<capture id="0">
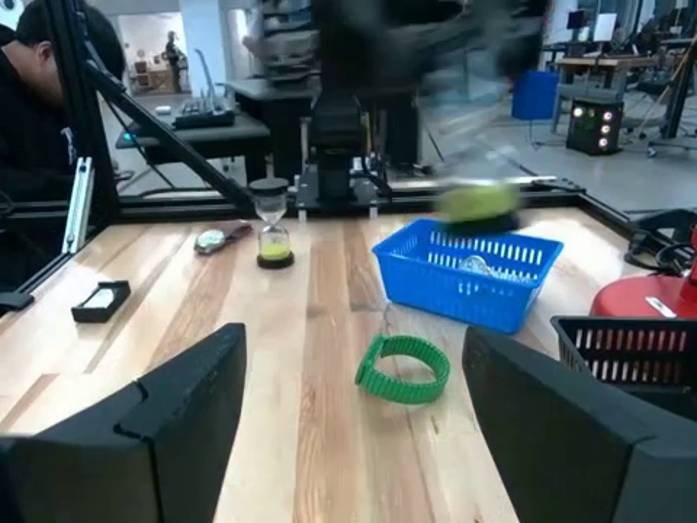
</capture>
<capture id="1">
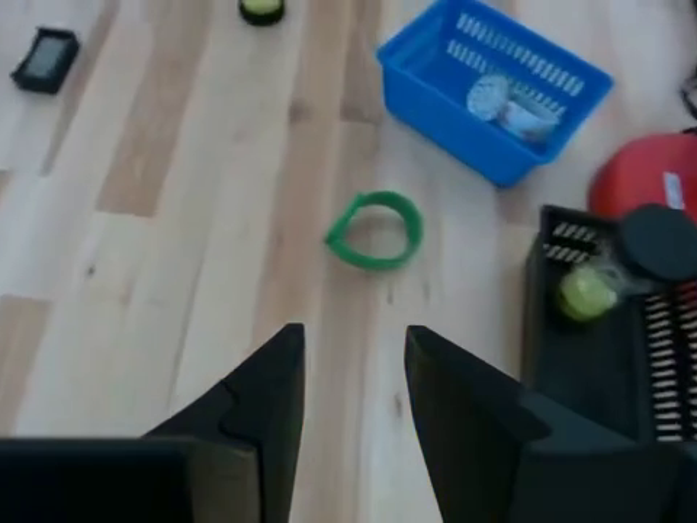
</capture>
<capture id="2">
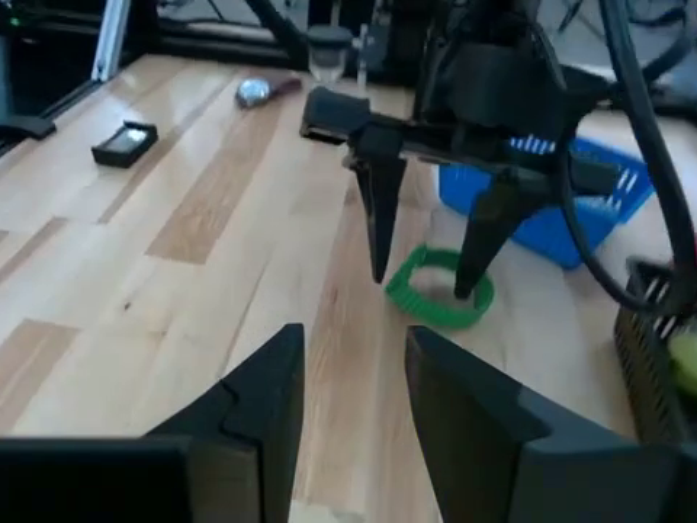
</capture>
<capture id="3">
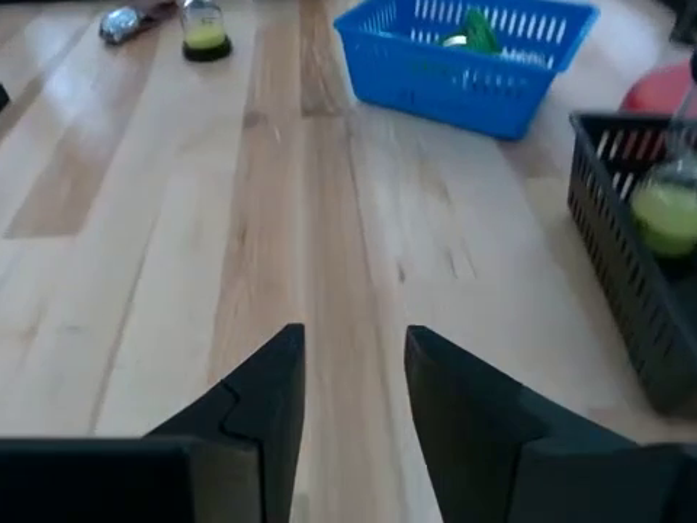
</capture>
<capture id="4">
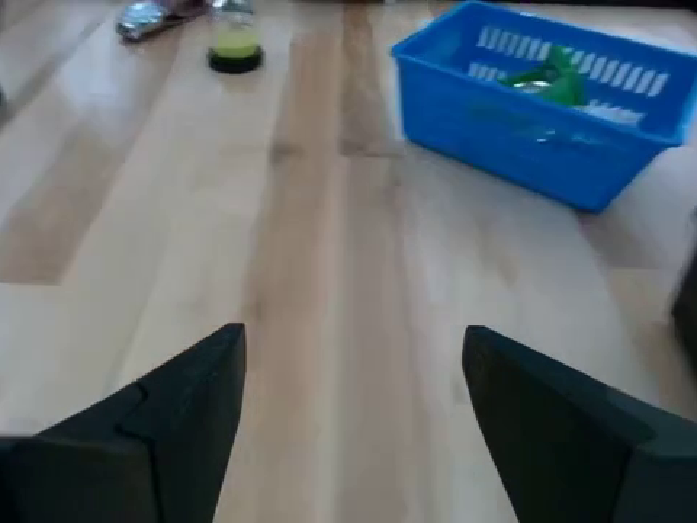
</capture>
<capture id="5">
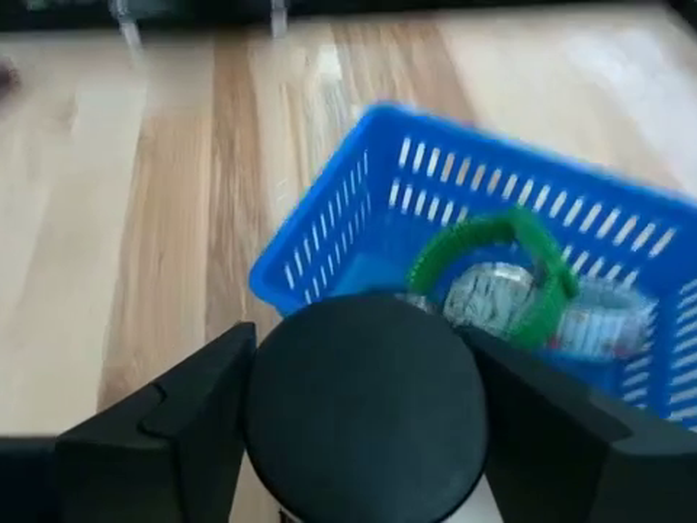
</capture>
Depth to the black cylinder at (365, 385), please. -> 0.088 m
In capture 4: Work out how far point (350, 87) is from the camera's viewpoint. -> 0.357 m
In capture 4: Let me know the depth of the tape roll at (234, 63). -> 0.361 m
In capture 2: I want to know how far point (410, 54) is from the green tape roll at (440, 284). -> 0.394 m
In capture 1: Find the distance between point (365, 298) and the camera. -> 0.339 m
